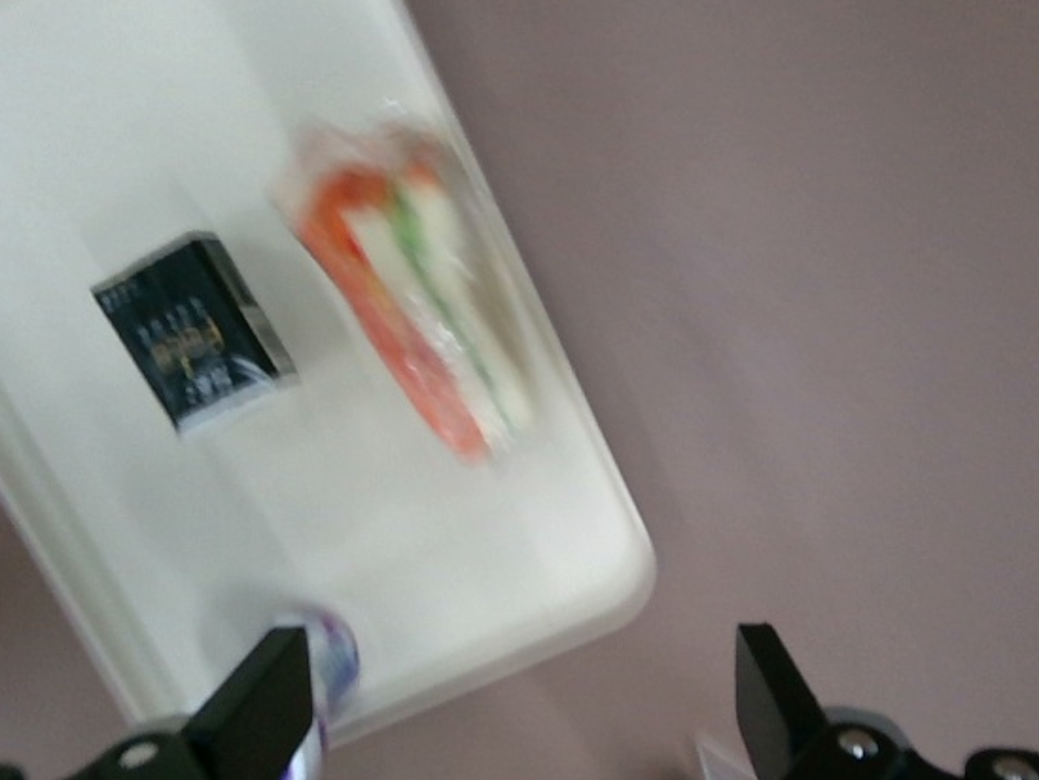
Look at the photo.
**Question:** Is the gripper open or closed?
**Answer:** open

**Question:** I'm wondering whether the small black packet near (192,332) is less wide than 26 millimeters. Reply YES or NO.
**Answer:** NO.

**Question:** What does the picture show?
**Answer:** A blurry view from above of a white tray holding a small dark box, a plastic-wrapped item that looks like a sandwich, and a partly hidden shiny purplish object, with black gripper fingers at the bottom edge.

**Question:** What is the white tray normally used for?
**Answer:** holding or carrying items

